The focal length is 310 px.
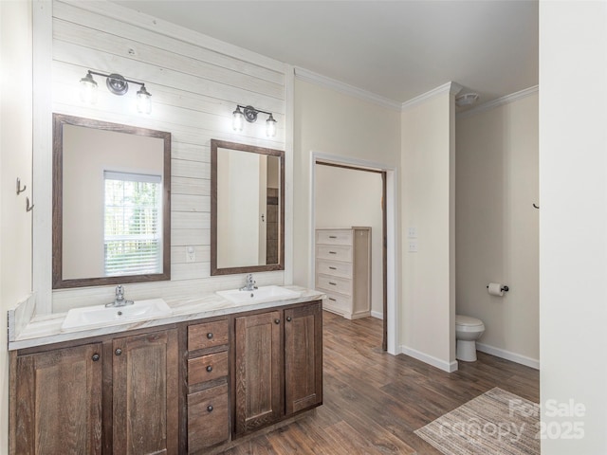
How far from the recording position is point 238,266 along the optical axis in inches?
98.0

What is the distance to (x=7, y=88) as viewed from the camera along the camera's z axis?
47.2 inches

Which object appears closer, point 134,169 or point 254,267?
point 134,169

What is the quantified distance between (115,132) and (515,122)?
381 cm

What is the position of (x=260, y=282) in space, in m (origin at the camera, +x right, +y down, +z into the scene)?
(-0.37, 0.47, 2.60)

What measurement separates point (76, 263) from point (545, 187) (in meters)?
2.58

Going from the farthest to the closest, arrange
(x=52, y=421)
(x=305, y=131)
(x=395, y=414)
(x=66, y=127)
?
(x=305, y=131)
(x=395, y=414)
(x=66, y=127)
(x=52, y=421)

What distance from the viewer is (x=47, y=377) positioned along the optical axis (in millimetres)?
1434

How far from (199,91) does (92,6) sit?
77cm

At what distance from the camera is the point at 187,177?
2.27 meters

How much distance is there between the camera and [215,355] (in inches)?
74.9

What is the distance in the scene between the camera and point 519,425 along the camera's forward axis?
87.4 inches

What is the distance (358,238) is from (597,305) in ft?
11.7

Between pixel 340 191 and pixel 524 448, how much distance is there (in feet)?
13.8

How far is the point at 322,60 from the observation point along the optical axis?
267 cm

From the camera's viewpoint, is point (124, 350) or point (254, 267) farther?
point (254, 267)

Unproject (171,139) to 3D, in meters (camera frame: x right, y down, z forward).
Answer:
(-0.95, -0.63, 2.20)

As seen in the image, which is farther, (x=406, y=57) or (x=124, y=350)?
(x=406, y=57)

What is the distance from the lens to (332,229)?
16.6 ft

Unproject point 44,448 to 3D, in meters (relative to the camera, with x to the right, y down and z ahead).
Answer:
(-1.20, 1.03, 1.42)

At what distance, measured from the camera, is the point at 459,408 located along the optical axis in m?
2.43

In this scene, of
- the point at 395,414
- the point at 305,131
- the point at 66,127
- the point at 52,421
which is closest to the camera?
the point at 52,421

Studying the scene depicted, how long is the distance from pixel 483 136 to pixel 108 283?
4028 mm
